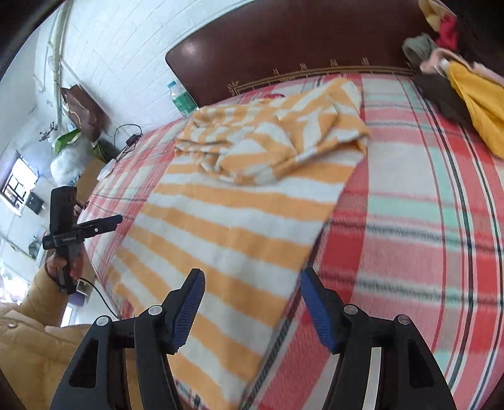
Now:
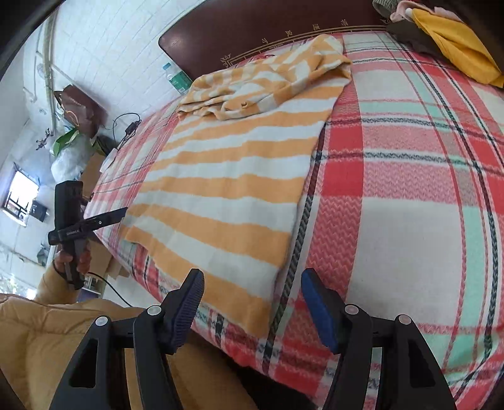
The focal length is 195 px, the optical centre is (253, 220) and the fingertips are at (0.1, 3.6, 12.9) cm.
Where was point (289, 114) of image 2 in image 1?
[288, 198]
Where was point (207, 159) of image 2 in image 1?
[194, 230]
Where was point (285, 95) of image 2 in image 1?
[286, 170]
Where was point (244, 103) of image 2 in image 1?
[239, 175]
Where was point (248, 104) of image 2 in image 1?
[243, 177]
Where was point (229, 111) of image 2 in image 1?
[223, 175]
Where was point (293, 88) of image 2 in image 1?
[297, 163]
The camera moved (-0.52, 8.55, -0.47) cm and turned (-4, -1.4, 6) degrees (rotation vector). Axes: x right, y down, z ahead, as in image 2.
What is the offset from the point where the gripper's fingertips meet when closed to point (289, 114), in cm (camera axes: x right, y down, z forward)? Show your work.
Same point in image 1: (288, 198)
Lens distortion: too large to triangulate
Depth ≈ 20.7 cm
Right of the camera ≈ 4.4 cm
Down from the camera ≈ -12.8 cm
From the fingertips = (right, down, depth) - fingertips = (4.4, -12.8, 20.7) - (0.1, 3.6, 12.9) = (4.3, -16.4, 7.8) cm
Between the fingers? no
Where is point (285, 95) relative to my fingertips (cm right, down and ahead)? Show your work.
Same point in image 1: (286, 170)
Lens distortion: too large to triangulate
Depth ≈ 21.3 cm
Right of the camera ≈ 4.2 cm
Down from the camera ≈ -16.2 cm
From the fingertips = (right, down, depth) - fingertips = (4.2, -16.2, 21.3) - (0.1, 3.6, 12.9) = (4.1, -19.8, 8.4) cm
Between the fingers? no
